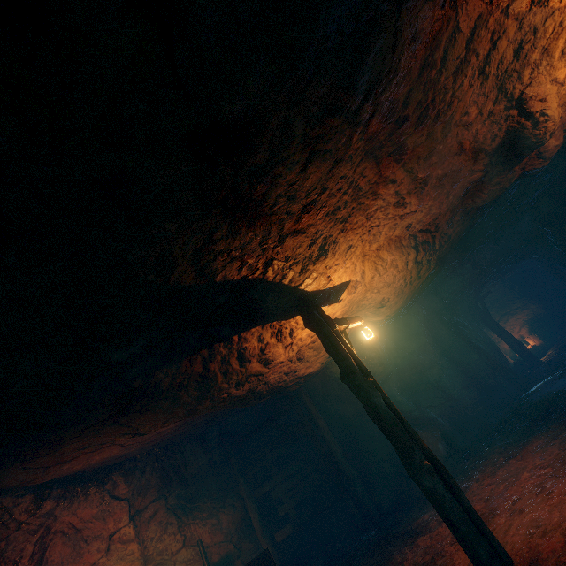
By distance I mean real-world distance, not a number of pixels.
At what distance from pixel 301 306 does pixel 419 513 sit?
20.7ft

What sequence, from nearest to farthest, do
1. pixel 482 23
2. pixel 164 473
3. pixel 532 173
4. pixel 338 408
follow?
1. pixel 482 23
2. pixel 532 173
3. pixel 164 473
4. pixel 338 408

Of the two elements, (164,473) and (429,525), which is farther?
(164,473)

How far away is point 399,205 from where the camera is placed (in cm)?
604

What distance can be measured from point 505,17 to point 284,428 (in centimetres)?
1119

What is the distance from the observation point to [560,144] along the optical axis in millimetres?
6621

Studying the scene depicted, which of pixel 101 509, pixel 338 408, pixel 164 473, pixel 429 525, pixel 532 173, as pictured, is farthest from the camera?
pixel 338 408

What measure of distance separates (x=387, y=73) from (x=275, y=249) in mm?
2633

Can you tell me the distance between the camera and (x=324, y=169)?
371 cm

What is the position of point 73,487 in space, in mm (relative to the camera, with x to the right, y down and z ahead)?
(-5546, 5429, 7504)

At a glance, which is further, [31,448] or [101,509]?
[101,509]

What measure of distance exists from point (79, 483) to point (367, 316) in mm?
9495

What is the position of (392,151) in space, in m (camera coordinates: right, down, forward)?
(1.89, -2.27, 4.90)

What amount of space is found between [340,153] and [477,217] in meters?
6.46

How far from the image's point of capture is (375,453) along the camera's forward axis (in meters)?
9.76

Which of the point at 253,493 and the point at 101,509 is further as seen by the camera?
the point at 253,493

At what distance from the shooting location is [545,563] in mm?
3416

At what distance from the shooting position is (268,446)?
10.3 meters

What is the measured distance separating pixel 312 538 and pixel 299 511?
0.87m

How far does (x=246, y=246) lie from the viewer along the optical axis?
3.83 metres

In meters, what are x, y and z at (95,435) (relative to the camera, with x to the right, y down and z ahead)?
(-3.62, 2.94, 5.45)

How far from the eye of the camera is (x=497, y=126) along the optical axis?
552 cm

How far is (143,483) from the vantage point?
362 inches
